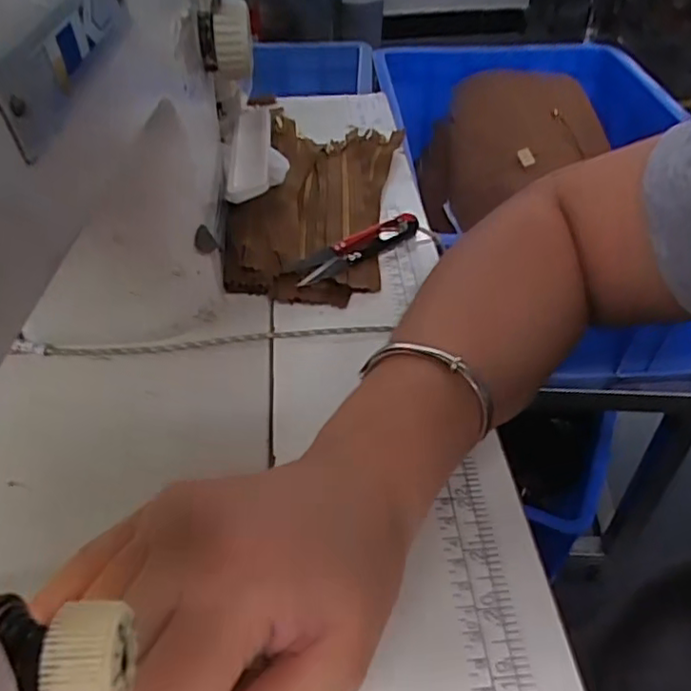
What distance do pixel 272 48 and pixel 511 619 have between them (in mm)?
834

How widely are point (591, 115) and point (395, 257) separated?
57.1cm

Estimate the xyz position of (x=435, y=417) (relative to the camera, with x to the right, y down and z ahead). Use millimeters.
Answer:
(36, 29, 255)

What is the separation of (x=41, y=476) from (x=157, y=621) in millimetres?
153

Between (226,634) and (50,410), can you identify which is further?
(50,410)

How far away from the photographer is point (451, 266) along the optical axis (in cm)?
32.8

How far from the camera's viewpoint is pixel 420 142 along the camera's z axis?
97.8cm

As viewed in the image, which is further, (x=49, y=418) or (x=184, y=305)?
(x=184, y=305)

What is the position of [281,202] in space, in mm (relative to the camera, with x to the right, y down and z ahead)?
(-44, -99, 439)

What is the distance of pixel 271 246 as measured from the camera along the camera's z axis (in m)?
0.402

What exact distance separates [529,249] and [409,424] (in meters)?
0.120

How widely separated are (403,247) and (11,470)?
264 mm

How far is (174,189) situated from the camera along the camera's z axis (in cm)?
31.0

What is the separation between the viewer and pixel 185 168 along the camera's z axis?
0.315 meters

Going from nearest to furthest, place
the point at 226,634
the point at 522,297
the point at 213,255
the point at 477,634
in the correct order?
1. the point at 226,634
2. the point at 477,634
3. the point at 522,297
4. the point at 213,255

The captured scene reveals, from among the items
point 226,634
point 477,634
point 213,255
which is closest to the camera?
point 226,634

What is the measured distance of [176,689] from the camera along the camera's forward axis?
0.161 m

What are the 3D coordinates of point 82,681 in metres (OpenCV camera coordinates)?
(-0.046, 0.058, 0.110)

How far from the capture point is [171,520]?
19.3cm

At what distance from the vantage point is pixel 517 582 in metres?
0.260

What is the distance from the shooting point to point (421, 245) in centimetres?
42.7

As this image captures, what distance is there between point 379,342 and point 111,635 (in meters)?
0.264

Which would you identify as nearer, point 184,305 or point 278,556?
point 278,556
